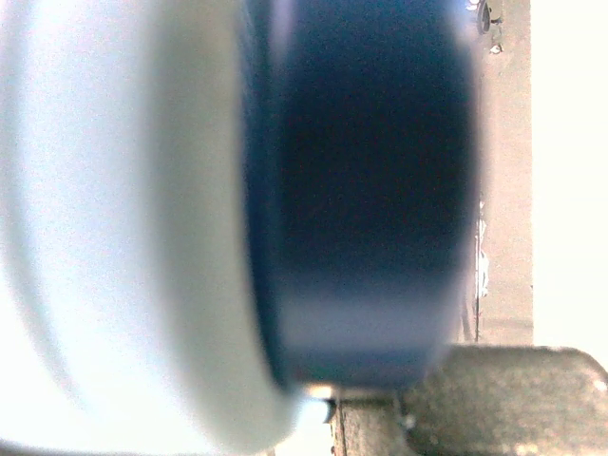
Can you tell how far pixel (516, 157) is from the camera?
14.8 in.
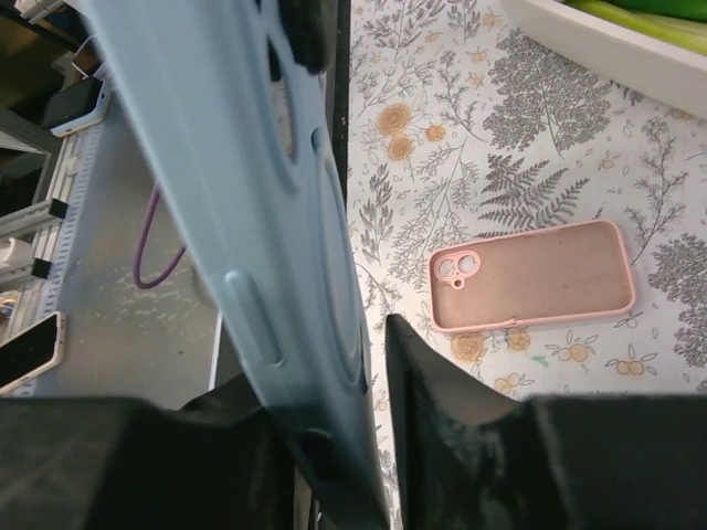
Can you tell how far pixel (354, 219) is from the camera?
17.6 in.
